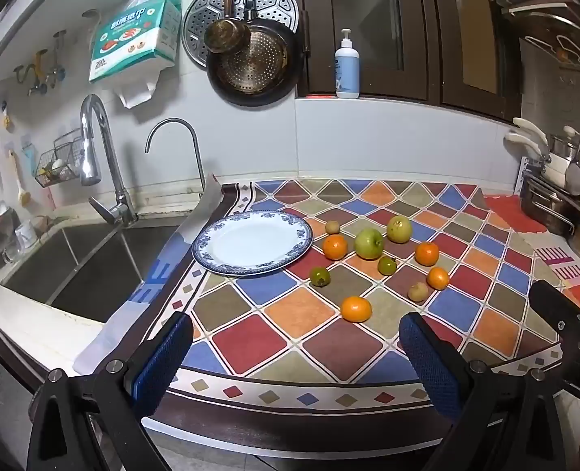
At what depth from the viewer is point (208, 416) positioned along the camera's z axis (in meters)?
0.18

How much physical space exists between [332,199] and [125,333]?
1.716ft

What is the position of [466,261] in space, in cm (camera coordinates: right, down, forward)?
(31.6, 4.4, 36.4)

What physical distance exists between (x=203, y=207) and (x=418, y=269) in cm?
45.8

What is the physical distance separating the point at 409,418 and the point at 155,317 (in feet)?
1.11

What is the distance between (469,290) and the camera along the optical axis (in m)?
0.30

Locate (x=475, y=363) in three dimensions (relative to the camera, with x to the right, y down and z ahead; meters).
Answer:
(0.063, 0.043, 0.059)

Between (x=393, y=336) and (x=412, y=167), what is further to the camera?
(x=412, y=167)

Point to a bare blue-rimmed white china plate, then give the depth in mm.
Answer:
(252, 242), 455 mm

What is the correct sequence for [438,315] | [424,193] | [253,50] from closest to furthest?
[438,315]
[253,50]
[424,193]

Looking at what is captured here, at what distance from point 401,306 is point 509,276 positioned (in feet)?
0.80

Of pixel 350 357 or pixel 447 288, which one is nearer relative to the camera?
pixel 350 357

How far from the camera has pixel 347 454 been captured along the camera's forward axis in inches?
5.83

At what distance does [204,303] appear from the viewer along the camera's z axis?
0.33 m

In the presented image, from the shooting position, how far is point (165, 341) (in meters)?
0.08

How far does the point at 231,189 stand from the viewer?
63.3 centimetres

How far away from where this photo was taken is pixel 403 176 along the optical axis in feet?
1.98

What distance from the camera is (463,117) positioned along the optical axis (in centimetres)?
50.1
